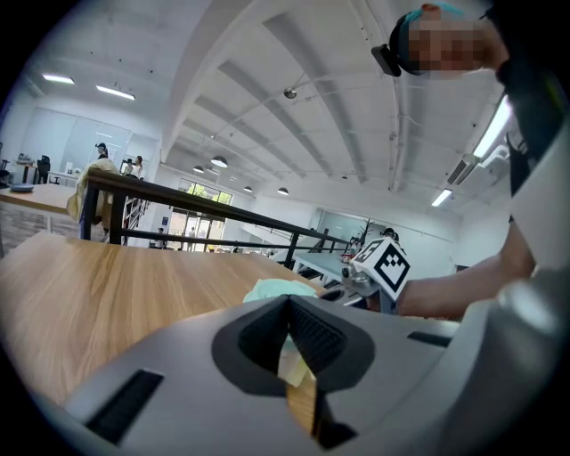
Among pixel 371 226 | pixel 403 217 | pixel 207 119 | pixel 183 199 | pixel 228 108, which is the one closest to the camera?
pixel 183 199

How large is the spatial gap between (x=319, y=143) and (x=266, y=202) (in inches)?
150.29

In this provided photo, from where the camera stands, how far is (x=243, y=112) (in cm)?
309.9

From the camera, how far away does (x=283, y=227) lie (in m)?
1.222

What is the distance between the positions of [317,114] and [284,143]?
6.436 feet

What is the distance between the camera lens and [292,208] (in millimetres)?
6211

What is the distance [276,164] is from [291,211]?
232.6cm

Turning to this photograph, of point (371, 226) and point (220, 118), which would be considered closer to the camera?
point (220, 118)

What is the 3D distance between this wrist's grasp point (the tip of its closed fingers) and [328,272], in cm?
112.1

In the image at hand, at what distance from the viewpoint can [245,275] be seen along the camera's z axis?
538 millimetres

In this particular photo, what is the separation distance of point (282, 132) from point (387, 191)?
178.83 inches

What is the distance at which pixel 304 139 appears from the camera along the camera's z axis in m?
3.787

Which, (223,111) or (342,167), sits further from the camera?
(342,167)

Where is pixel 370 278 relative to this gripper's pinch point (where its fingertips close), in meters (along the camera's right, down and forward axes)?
(0.116, 0.020, 0.060)

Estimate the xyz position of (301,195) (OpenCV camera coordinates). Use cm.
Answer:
(74.1, -153.7, 617.8)

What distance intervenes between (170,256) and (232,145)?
5.829 metres

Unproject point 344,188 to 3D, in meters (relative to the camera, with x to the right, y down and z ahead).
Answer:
(2.519, -1.715, 5.383)

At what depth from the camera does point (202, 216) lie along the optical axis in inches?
247.16

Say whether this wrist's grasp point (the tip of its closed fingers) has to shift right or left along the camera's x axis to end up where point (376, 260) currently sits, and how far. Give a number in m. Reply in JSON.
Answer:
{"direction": "right", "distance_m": 0.120}

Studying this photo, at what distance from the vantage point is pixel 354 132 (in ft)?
8.761

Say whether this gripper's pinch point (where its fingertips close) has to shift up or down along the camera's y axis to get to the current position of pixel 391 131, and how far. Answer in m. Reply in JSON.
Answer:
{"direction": "up", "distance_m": 2.020}

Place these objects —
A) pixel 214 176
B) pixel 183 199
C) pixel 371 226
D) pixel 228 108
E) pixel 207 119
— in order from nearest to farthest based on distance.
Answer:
pixel 183 199, pixel 228 108, pixel 207 119, pixel 371 226, pixel 214 176

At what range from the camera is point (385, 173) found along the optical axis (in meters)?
3.788

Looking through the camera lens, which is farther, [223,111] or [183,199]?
[223,111]

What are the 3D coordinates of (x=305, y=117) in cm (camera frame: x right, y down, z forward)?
(52.0, -286.5, 285.5)

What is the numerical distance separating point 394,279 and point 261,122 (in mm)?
4749

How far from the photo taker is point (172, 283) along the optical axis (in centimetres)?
30.6
